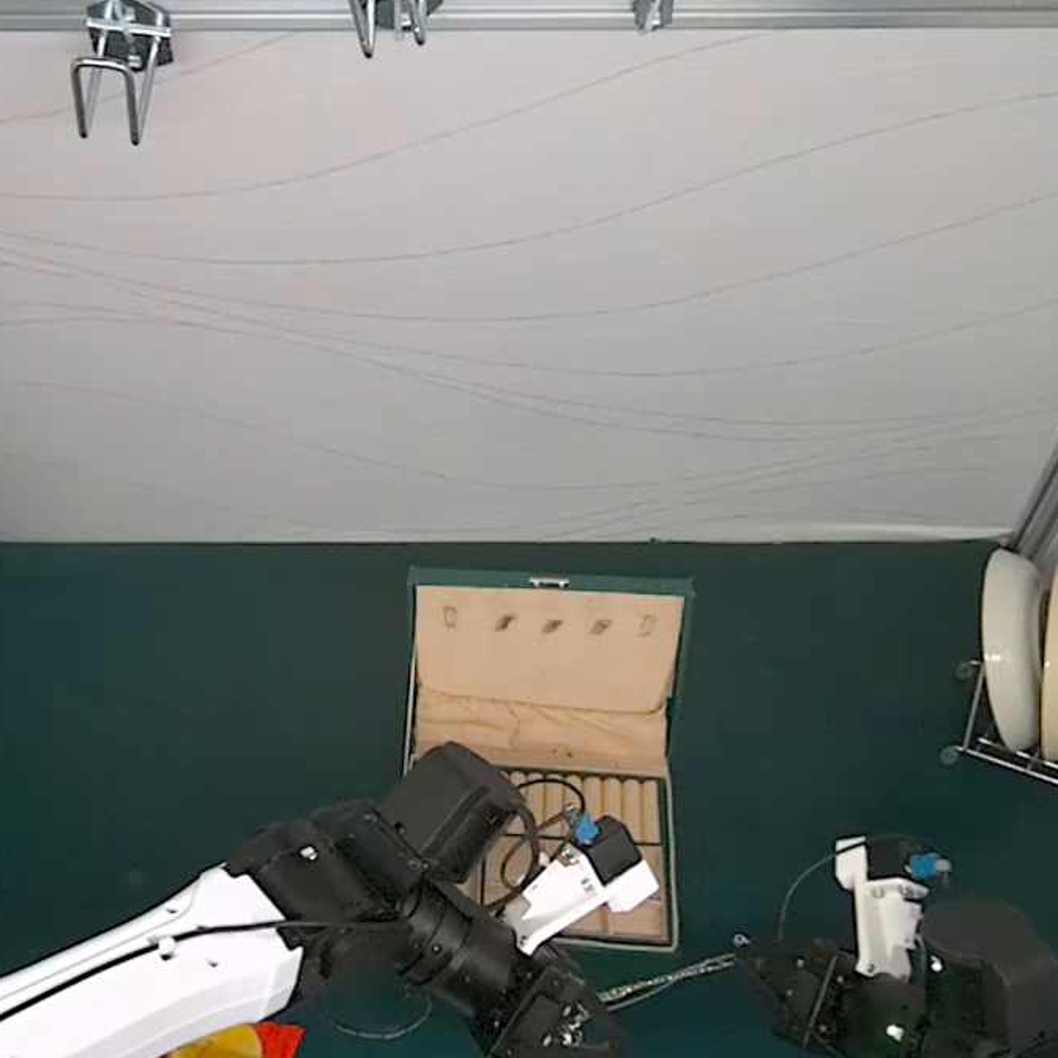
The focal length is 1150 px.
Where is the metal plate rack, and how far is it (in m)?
(979, 743), 1.043 m
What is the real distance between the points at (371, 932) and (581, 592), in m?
0.43
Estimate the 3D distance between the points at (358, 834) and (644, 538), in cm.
73.2
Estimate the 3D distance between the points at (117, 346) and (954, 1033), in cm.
87.2
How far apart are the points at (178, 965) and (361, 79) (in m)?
0.70
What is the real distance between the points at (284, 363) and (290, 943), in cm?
68.8
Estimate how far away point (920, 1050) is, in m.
0.68
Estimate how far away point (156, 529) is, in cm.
123.8
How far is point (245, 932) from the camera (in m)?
0.54
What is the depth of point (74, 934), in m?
0.51
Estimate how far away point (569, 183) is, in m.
0.95
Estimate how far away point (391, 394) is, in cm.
112.3
